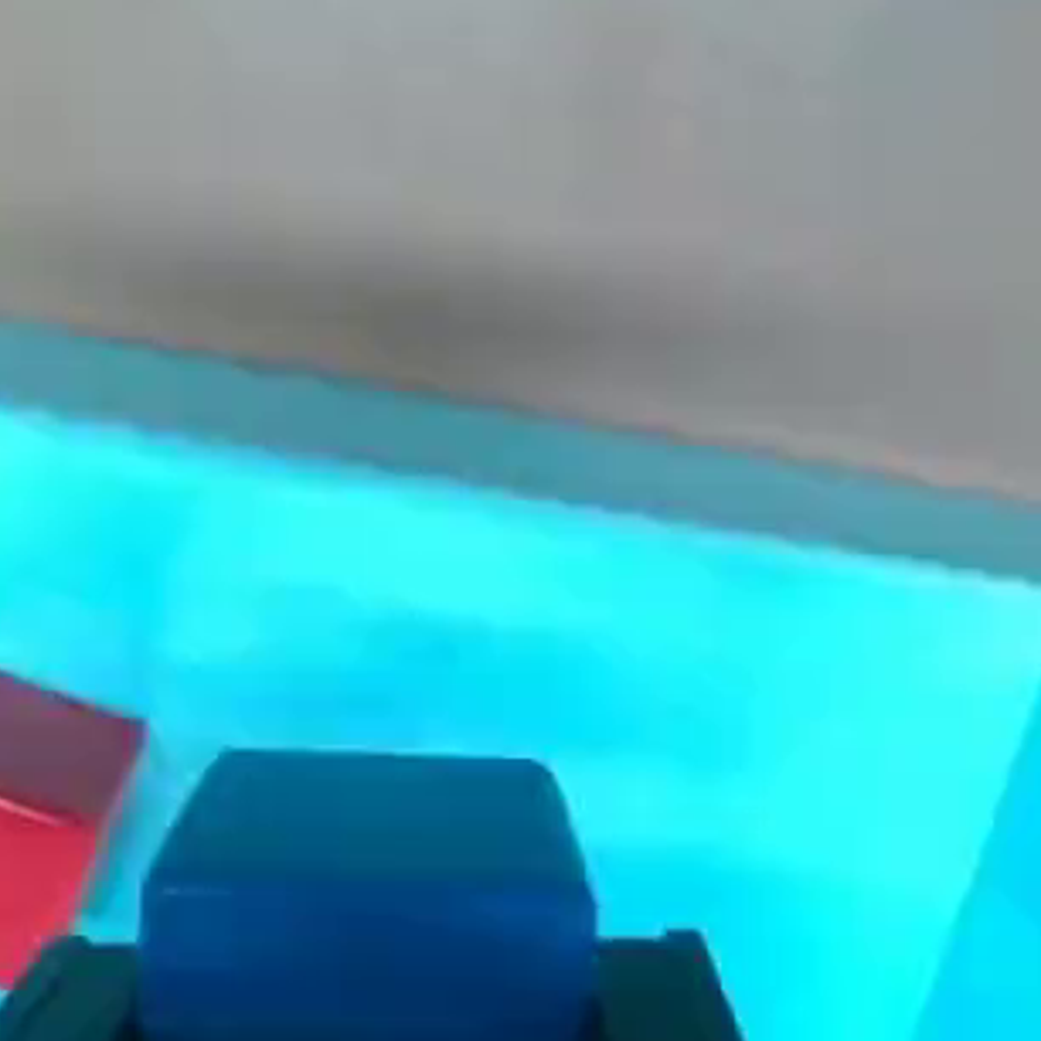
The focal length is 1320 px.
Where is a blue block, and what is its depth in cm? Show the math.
Position in the image: (369, 1015)
Endpoints: (139, 1020), (581, 1029)
Size in pixels = √((581 − 139)² + (1029 − 1020)²) = 442 px
Physical size ≈ 4.2 cm
Distance from the camera = focal length × physical size / size in pixels = 1320 × 4.2 / 442 = 12.5 cm
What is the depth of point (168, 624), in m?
0.315
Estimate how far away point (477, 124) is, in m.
0.281
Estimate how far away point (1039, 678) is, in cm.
32.5
